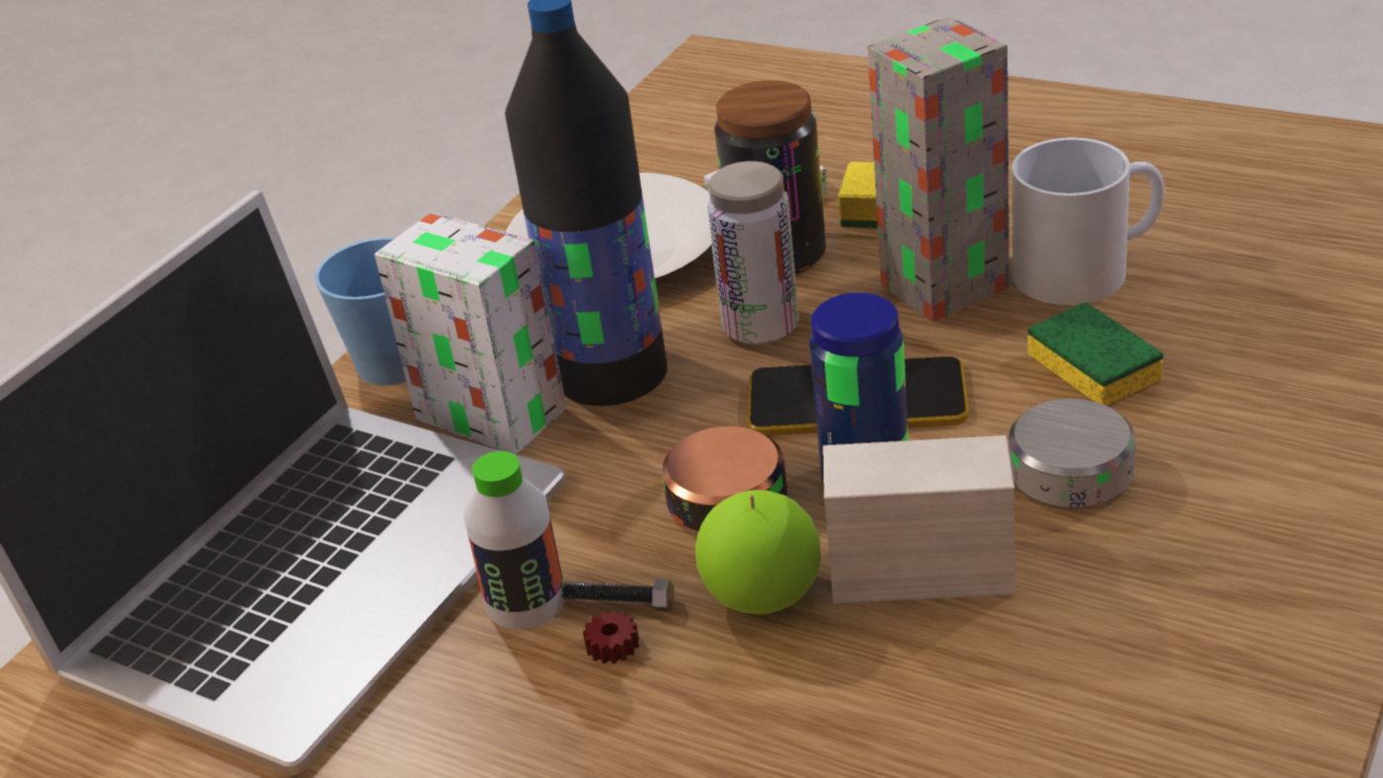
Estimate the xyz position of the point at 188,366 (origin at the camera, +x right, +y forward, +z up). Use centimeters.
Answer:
(-34.8, 124.8, 1.5)

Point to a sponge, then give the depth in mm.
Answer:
[1095,353], 1313 mm

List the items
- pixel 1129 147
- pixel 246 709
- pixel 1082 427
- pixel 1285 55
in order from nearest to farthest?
1. pixel 246 709
2. pixel 1082 427
3. pixel 1129 147
4. pixel 1285 55

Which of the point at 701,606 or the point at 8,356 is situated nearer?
the point at 701,606

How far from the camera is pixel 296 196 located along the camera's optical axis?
117.65 inches

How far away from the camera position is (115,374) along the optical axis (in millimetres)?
1196

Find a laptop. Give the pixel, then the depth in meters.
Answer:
(224, 506), 1.290 meters

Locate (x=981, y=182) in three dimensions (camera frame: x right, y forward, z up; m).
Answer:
(0.220, 1.366, 0.157)

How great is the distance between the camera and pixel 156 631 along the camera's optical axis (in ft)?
3.934

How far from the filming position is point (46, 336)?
272.2 centimetres

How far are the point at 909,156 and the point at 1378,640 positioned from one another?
0.485m

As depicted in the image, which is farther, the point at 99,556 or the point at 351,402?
the point at 351,402

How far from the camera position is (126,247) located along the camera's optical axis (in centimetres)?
291.4

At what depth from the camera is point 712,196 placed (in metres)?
1.348

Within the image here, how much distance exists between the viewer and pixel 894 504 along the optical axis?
1115 mm

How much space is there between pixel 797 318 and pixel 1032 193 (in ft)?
0.672

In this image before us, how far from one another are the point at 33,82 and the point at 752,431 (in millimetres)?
2644

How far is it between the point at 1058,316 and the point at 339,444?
54.8 cm

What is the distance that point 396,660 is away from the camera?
1.158m
